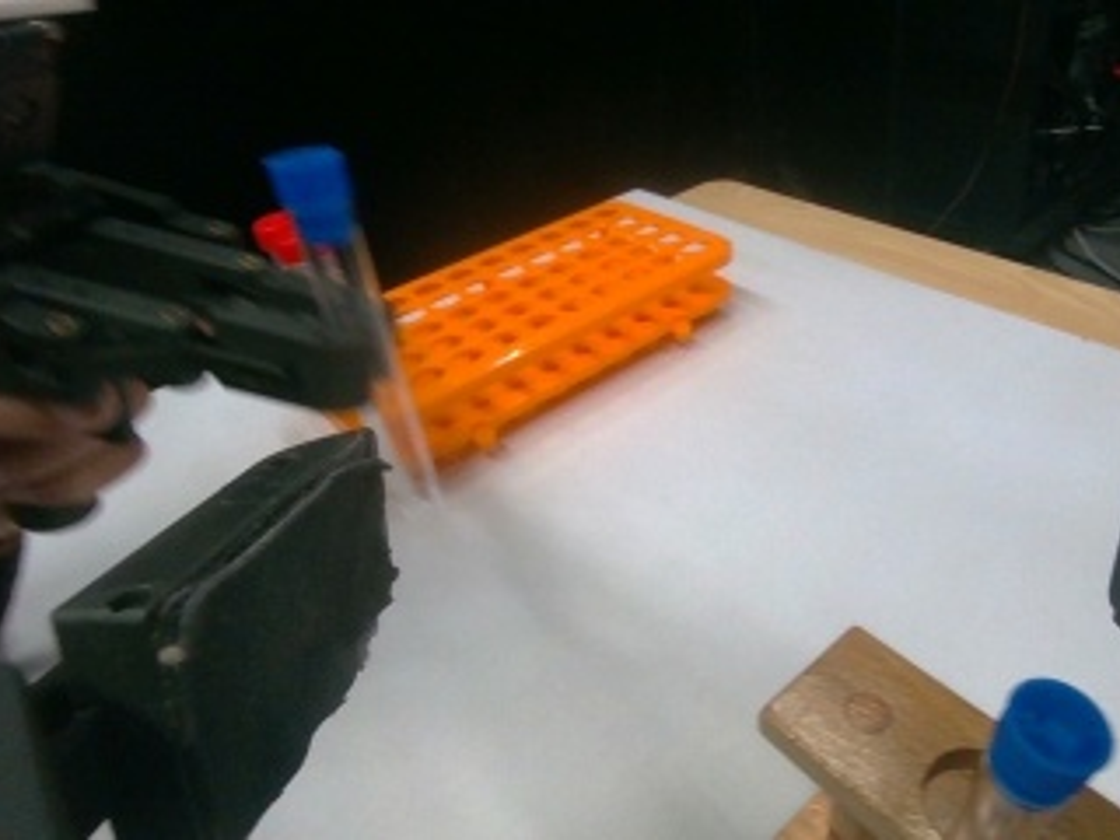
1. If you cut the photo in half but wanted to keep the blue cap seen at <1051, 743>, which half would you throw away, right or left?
left
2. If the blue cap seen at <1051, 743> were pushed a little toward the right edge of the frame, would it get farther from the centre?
yes
